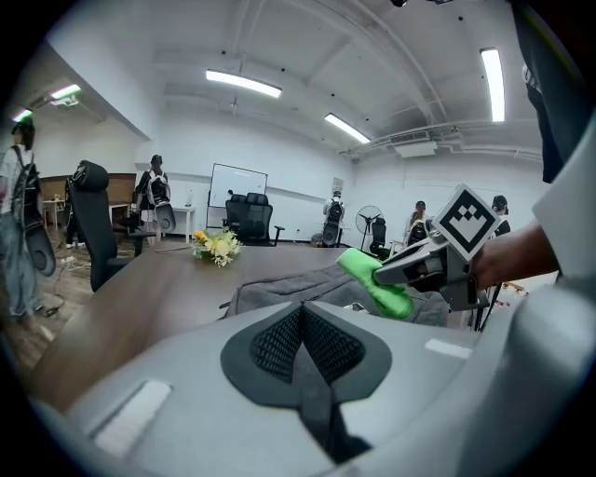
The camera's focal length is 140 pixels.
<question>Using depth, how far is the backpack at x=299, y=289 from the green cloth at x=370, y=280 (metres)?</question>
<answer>0.150</answer>
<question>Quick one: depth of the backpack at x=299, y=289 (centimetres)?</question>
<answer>29.6</answer>
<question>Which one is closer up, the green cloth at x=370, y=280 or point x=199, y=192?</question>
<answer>green cloth at x=370, y=280</answer>
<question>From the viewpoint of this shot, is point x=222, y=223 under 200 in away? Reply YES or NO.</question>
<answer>YES</answer>
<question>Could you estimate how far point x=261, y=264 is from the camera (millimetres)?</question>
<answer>509</answer>
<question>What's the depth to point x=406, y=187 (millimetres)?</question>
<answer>2959</answer>
